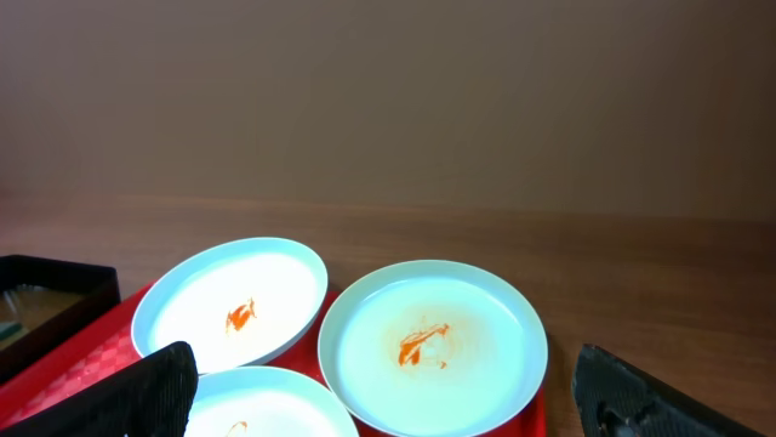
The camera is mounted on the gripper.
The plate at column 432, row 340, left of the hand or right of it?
right
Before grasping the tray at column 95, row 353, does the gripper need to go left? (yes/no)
yes
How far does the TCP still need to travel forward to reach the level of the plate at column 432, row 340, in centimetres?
19.3
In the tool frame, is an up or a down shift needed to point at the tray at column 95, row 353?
down
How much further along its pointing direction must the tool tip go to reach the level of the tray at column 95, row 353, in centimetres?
20.0
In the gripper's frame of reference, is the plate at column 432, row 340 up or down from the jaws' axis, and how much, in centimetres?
down by 16.6
